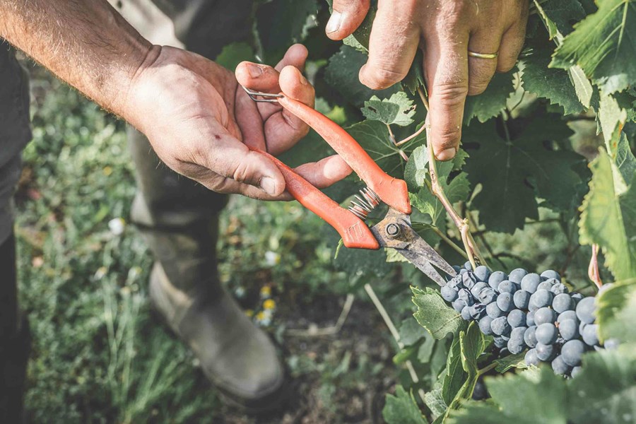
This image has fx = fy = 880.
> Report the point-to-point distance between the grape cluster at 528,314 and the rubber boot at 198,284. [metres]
0.558
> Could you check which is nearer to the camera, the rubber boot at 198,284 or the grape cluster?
grape cluster
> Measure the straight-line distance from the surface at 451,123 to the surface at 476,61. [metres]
0.043
